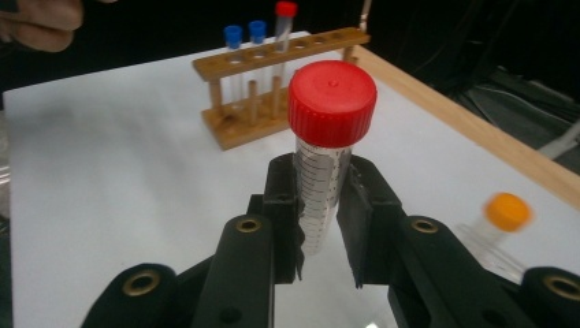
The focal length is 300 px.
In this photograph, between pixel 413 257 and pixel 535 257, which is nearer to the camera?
pixel 413 257

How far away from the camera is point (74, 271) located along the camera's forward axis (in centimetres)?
24.3

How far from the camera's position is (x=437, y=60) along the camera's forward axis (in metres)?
1.431

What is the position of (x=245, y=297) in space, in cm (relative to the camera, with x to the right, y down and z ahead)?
(-0.7, 2.2, 5.0)

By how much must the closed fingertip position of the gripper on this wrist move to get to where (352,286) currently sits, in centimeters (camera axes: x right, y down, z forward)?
(4.4, 9.7, 13.7)

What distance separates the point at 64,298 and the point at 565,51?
2291mm

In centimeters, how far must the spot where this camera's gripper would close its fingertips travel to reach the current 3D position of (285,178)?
2.9

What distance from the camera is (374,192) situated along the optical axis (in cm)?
7.9

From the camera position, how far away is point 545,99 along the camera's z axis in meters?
1.697

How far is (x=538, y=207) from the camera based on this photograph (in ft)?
1.062

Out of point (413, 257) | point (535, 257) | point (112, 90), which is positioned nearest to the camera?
point (413, 257)

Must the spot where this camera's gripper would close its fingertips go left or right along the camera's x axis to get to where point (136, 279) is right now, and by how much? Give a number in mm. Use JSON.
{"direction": "left", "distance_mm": 39}

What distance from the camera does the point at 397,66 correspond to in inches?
59.90

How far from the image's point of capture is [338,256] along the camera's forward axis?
10.55 inches

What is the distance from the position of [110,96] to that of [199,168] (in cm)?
20.1

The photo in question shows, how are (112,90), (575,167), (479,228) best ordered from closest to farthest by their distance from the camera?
1. (479,228)
2. (112,90)
3. (575,167)

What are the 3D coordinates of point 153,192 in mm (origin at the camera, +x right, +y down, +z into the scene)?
(-139, 29, 305)

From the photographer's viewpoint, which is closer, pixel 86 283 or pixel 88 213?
pixel 86 283

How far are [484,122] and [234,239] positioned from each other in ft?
1.696

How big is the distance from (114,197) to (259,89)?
0.790ft

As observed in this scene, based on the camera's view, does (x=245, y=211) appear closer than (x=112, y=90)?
Yes

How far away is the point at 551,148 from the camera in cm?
133.5

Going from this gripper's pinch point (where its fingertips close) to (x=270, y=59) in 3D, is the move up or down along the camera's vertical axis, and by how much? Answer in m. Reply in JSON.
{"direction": "up", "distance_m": 0.127}

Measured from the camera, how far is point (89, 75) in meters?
0.448

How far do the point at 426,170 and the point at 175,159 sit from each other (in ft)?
0.961

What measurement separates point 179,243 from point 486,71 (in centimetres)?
184.3

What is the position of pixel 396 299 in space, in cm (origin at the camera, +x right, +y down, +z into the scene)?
(2.7, 3.4, 7.4)
